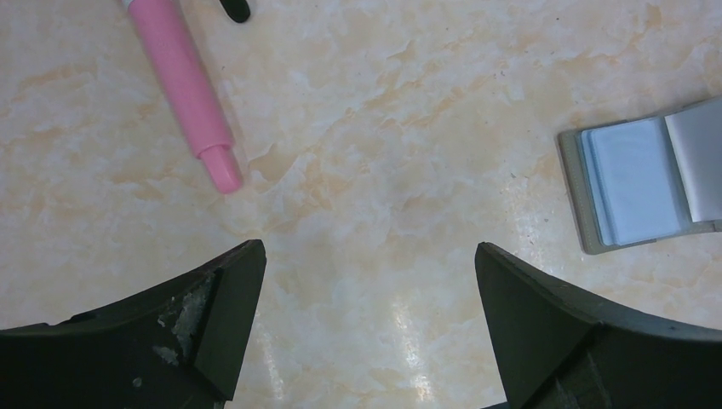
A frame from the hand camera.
**Estimate the distance from the camera to the table at pixel column 383, row 128. [millimetres]**
315

**Tell me the distance from the viewpoint to the pink pen at pixel column 183, row 94. [millimetres]**
290

**Estimate how far the pink pen at pixel column 183, row 94 lies from the table at pixel column 383, row 128 in the physical scene. [millimetres]**
163

**From where this photo was taken, how far away is the spot at pixel column 457, row 212? [millimetres]**
309

**At what distance from the camera does the spot at pixel column 296, row 305 appear? [millimetres]**
308

**How far off is the spot at pixel column 339, row 129 from whoever took this picture? [millimetres]**
316

**Looking at this photo, what's the depth of the spot at pixel column 355, row 122? [millimetres]**
316

